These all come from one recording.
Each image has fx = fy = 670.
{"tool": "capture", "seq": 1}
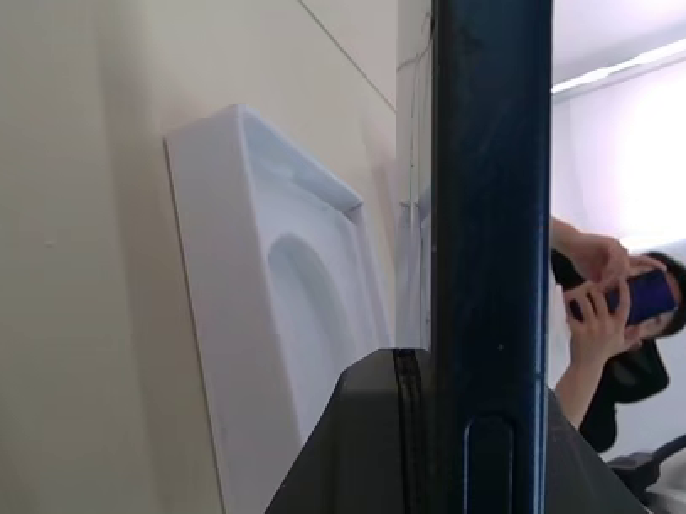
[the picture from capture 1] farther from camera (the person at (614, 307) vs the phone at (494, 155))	the person
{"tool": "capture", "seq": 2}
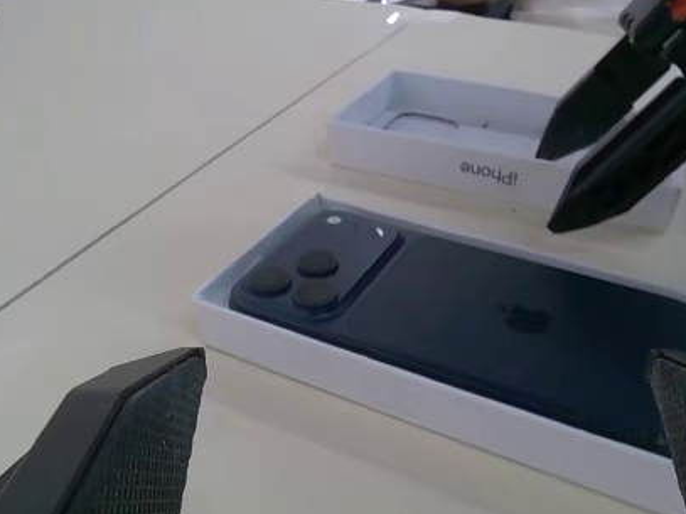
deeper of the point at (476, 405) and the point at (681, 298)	the point at (681, 298)
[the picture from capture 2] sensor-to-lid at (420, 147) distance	13.2 in
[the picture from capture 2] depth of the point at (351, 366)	8.1 in
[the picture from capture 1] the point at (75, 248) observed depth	5.2 in
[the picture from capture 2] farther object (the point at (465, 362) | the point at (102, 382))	the point at (465, 362)
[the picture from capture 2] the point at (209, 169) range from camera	14.4 in
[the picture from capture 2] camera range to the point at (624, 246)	11.3 in
